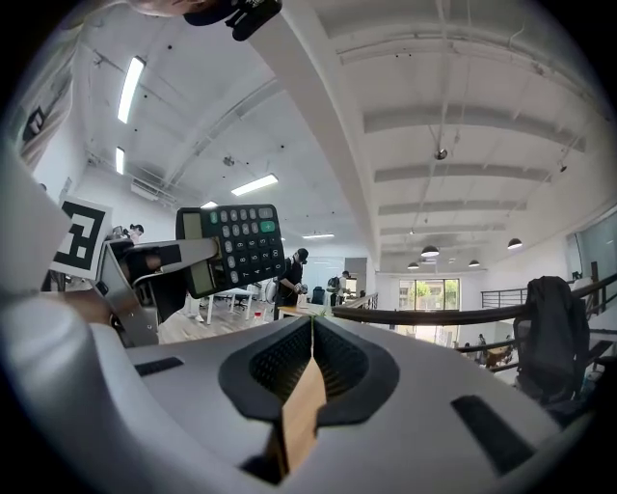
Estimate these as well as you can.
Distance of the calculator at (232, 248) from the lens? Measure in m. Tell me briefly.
Depth: 0.18 m.
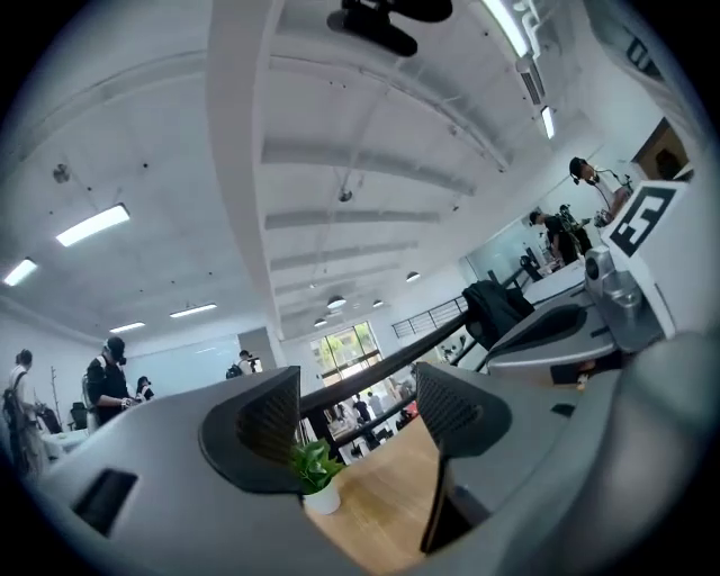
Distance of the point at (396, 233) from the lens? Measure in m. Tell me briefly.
Depth: 5.73 m.
